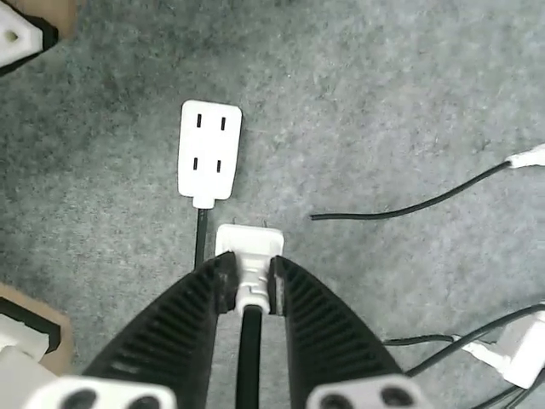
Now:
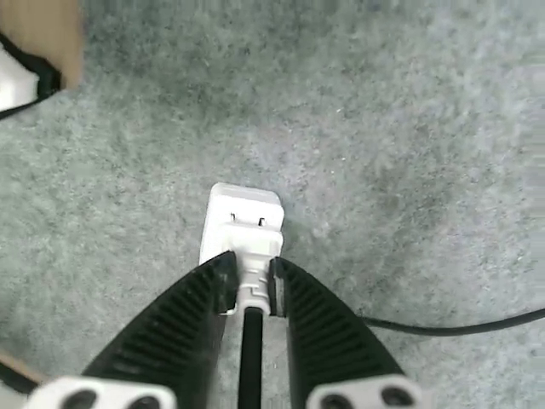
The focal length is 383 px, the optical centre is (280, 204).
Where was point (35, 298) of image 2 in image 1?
[50, 234]
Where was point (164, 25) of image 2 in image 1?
out of view
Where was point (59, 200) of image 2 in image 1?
[65, 137]
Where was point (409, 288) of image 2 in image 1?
[358, 180]
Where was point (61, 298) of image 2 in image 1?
[73, 230]
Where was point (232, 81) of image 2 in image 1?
[194, 20]
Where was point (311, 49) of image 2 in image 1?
out of view
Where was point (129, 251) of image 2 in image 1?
[127, 177]
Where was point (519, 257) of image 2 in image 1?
[436, 140]
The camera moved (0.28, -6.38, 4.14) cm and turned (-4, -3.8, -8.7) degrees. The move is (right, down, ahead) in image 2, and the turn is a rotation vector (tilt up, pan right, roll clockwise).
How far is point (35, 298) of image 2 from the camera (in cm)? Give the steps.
In image 1: (50, 234)
Lens distortion: small
Corrected for the turn = (50, 234) rotated by (4, 3.8, 8.7) degrees = (83, 175)
Parallax in y = 175 - 298 = -123 px
Pixels from centre = 175 - 204 = -29 px
Depth = (focal length · move down - pixels from centre · move ahead) / parallax = (383 · (-6.38) - (-29) · 4.14) / (-123) = (-2443.54 - (-120.06)) / (-123) = -2323.48 / (-123) = 18.9 cm
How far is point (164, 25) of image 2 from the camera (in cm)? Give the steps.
In image 1: out of view, so can't triangulate
Depth ≈ 13.8 cm
